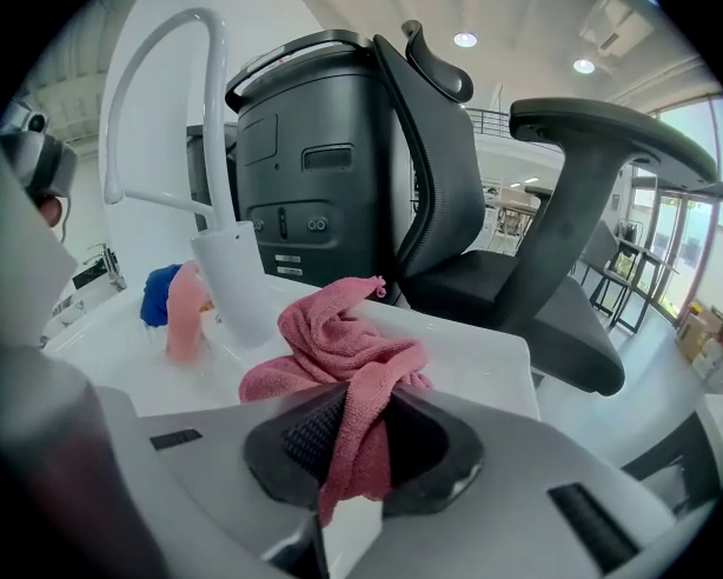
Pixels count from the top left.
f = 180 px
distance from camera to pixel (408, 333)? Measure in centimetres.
14.6
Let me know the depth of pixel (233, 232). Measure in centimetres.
11.7
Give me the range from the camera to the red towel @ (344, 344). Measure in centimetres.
11.6
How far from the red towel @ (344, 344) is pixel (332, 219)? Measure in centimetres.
36.8
